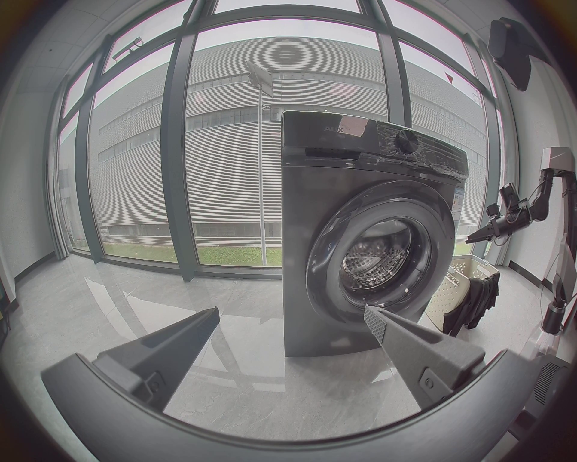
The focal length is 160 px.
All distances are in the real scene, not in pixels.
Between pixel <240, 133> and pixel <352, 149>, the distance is 840 millimeters.
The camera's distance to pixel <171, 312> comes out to 728 millimeters.
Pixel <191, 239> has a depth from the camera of 1061 millimeters.
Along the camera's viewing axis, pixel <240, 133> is 860 millimeters out.
